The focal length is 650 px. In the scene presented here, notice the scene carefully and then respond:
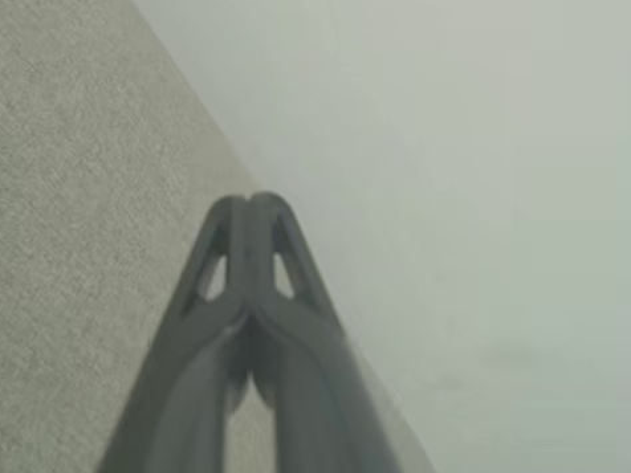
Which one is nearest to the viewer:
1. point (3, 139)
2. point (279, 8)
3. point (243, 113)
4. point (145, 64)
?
point (3, 139)

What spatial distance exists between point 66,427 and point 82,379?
1.8cm

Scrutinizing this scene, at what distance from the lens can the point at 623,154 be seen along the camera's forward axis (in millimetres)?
724

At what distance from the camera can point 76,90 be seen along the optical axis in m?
0.280

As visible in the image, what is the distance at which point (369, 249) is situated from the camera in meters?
0.807

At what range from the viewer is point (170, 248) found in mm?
311

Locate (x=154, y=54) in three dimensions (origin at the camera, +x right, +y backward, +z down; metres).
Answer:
(-0.095, -0.371, -0.109)

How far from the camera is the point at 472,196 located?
0.757m

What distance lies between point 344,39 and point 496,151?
21.7cm

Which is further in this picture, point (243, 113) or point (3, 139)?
point (243, 113)

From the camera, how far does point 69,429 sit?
0.221 metres

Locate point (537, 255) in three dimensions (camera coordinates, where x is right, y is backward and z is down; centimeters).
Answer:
(27.1, -81.9, 1.8)

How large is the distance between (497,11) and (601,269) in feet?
1.257

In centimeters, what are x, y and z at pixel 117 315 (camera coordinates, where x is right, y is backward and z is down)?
(-7.9, -26.0, 3.1)

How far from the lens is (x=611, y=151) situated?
72.1 centimetres

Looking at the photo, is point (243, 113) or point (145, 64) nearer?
point (145, 64)

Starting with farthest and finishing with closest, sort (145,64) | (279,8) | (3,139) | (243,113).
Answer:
(243,113)
(279,8)
(145,64)
(3,139)

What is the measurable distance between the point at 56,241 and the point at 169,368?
0.606 feet

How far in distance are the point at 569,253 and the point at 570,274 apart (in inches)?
1.46

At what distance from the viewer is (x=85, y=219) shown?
25.9 cm

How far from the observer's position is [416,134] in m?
0.702

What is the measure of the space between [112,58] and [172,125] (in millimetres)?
54
